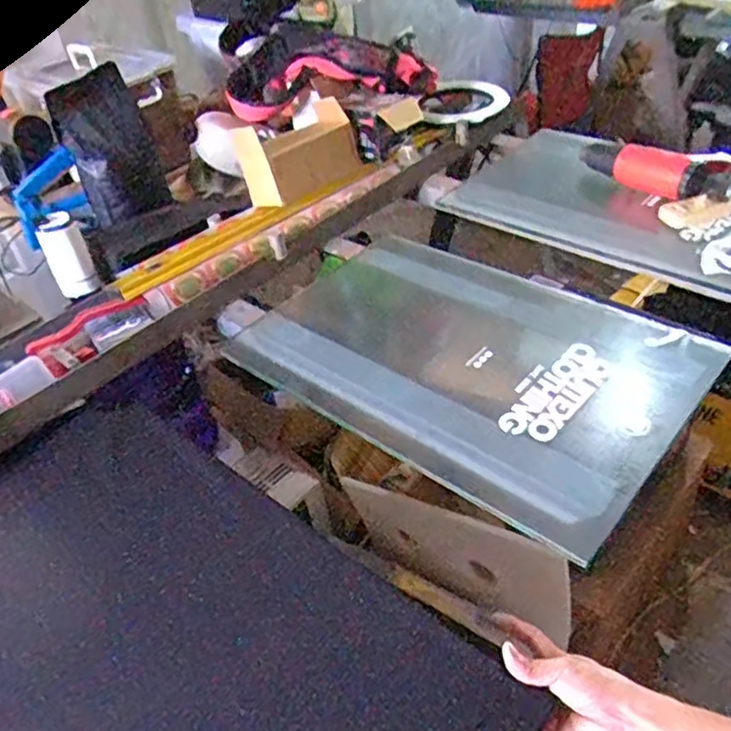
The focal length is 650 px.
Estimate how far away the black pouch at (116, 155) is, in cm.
124.2
